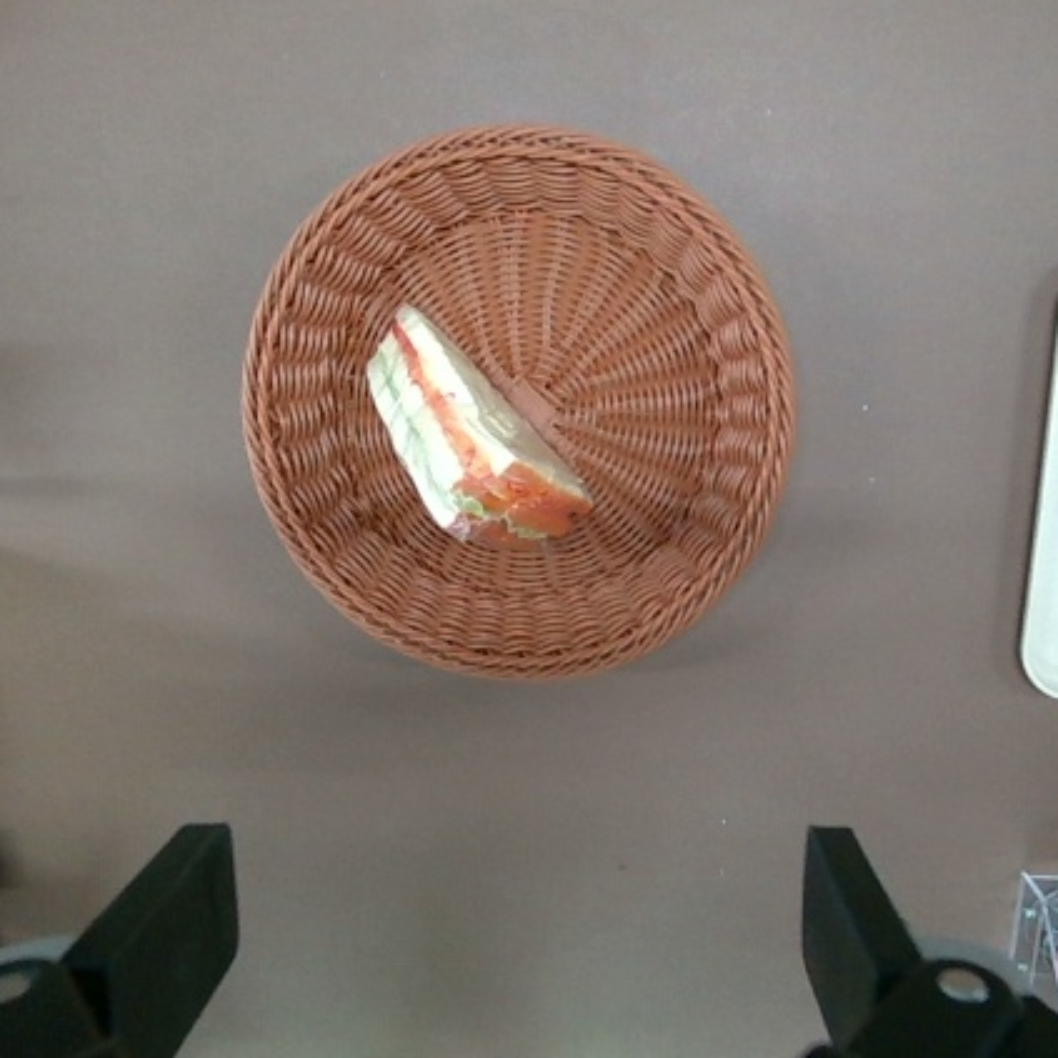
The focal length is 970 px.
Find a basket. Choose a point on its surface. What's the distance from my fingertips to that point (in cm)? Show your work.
Where the fingertips would meet: at (527, 841), depth ≈ 16.3 cm
Basket: at (601, 293), depth ≈ 54.2 cm
Ahead = object depth - fingertip depth = 54.2 - 16.3 = 37.9 cm
Right of the fingertips ≈ 1.3 cm
Down from the fingertips ≈ -18.5 cm
Straight-line distance = √(ahead² + right² + down²) = √(37.9² + 1.3² + (-18.5)²) = 42.2 cm
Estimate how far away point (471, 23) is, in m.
0.52
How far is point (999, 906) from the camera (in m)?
0.63
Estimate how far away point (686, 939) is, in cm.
64.3
